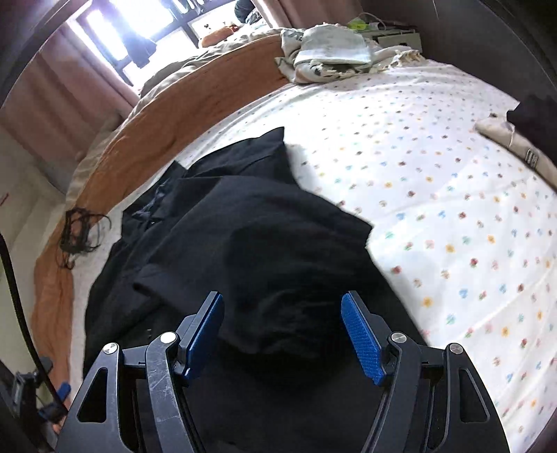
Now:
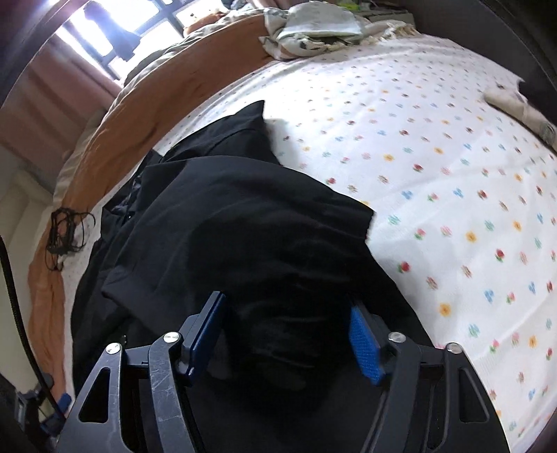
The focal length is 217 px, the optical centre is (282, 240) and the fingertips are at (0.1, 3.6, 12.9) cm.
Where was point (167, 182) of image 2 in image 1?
[202, 195]
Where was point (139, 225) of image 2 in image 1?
[176, 228]
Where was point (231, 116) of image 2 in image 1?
[254, 139]
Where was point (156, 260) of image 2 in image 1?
[193, 258]
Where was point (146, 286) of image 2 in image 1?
[181, 281]
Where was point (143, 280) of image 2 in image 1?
[179, 275]
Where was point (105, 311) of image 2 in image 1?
[130, 306]
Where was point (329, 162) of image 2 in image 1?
[340, 187]
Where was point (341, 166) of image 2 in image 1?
[349, 191]
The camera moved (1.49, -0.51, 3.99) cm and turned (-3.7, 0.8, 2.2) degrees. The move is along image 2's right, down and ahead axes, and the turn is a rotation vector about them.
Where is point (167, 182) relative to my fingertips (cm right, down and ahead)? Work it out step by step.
Match in image 1: (202, 195)
Lens distortion: too large to triangulate
Depth by eye ~ 19.0 cm
Right of the camera ~ -11.5 cm
Down from the camera ~ -5.8 cm
From the fingertips = (right, down, depth) - fingertips = (-11.5, -5.8, 19.0) - (0.1, 3.6, 12.9) = (-11.6, -9.4, 6.1) cm
Would the fingertips close on that exact spot? no
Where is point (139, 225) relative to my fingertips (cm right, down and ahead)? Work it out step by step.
Match in image 1: (176, 228)
Lens distortion: too large to triangulate
Depth by eye ~ 16.1 cm
Right of the camera ~ -12.7 cm
Down from the camera ~ -1.3 cm
From the fingertips = (right, down, depth) - fingertips = (-12.7, -1.3, 16.1) - (0.1, 3.6, 12.9) = (-12.8, -4.9, 3.2) cm
Would the fingertips close on that exact spot? no
